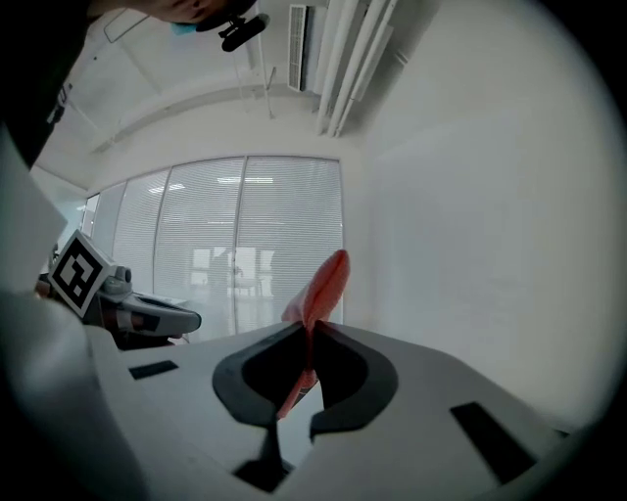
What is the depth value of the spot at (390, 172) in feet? about 3.7 ft
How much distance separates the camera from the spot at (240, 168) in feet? about 4.8 ft
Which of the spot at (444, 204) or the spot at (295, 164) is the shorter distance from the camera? the spot at (444, 204)
